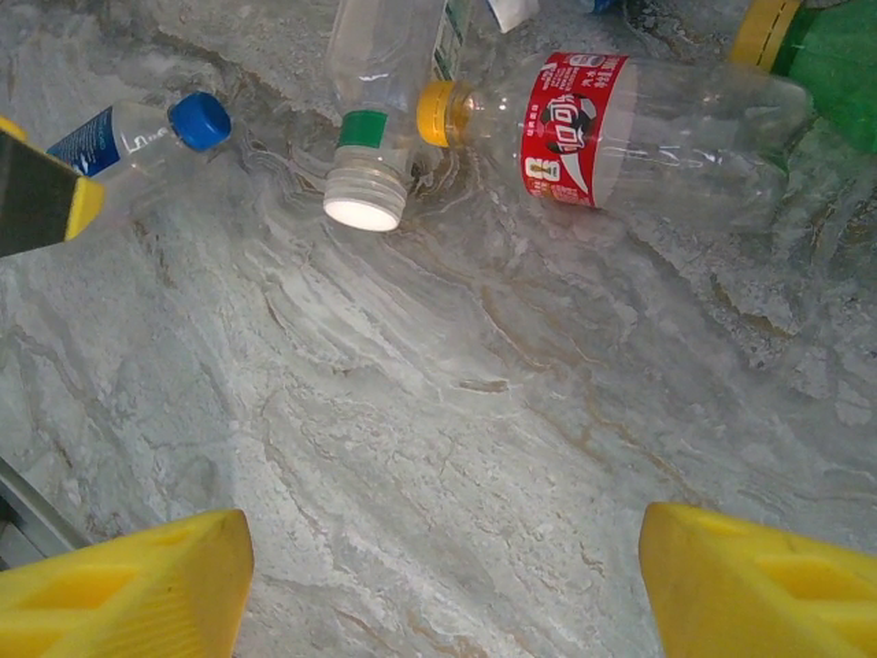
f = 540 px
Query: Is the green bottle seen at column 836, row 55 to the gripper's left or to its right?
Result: Right
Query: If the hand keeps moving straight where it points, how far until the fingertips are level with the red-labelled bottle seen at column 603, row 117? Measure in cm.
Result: 14.7 centimetres
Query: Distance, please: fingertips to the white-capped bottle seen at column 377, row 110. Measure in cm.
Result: 22.0 centimetres
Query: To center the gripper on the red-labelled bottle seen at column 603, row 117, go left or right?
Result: Right
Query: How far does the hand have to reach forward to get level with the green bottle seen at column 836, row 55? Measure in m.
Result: 0.145 metres
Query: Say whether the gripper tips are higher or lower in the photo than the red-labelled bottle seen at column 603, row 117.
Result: Lower
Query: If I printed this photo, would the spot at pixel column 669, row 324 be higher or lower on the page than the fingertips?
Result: Higher
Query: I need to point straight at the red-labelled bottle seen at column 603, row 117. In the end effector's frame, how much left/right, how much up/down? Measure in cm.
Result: Right by 6.1 centimetres, up by 5.9 centimetres
